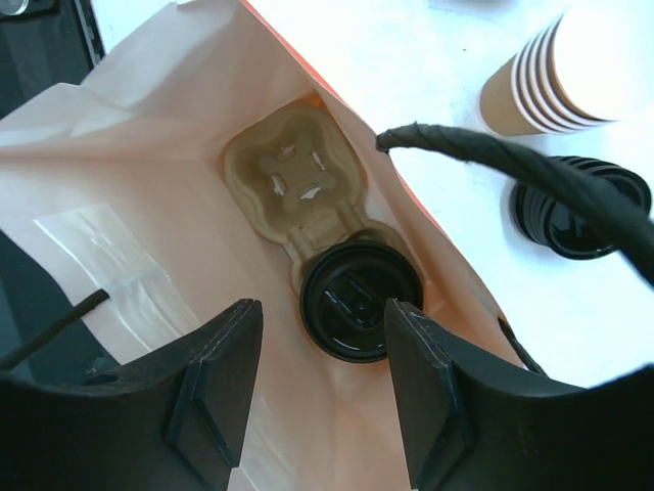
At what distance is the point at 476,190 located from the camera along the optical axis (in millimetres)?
405

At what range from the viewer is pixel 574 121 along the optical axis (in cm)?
28.1

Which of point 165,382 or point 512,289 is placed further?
point 512,289

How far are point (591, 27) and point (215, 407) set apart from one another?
1.031 ft

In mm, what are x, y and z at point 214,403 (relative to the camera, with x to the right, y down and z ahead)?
(-24, 35, 87)

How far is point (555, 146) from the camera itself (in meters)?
0.406

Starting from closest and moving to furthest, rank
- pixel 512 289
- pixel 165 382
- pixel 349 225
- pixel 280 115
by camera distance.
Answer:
pixel 165 382 → pixel 280 115 → pixel 349 225 → pixel 512 289

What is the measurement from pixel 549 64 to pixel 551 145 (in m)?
0.166

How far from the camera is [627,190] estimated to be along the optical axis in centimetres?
33.4

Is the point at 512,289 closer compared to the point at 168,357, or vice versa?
the point at 168,357

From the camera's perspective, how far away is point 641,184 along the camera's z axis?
0.331 meters

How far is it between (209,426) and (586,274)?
0.454 m

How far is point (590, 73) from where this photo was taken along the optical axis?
0.263 metres

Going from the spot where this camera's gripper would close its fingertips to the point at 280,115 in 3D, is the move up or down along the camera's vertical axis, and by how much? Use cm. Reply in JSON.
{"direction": "up", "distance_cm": 12.9}

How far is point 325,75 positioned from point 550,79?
0.196m

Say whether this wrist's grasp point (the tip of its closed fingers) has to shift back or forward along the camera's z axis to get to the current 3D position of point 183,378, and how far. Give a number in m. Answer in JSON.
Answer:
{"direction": "back", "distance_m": 0.072}

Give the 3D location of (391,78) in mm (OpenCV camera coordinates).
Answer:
(65, -160, 387)

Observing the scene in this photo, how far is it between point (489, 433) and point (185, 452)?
51mm

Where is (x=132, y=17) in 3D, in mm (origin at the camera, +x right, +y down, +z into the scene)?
(-176, -206, 363)

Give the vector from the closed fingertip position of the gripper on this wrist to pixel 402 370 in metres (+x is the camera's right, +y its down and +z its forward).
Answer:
(0.026, 0.019, -0.030)

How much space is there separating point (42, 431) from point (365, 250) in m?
0.297

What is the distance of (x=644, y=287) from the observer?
16.96 inches

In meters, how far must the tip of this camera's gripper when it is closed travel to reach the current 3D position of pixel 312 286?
0.179

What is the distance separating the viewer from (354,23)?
378 mm

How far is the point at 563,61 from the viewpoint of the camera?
0.852ft

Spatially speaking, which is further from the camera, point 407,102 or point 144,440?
point 407,102

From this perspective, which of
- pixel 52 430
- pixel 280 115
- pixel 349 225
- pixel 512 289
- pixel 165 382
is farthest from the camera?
pixel 512 289
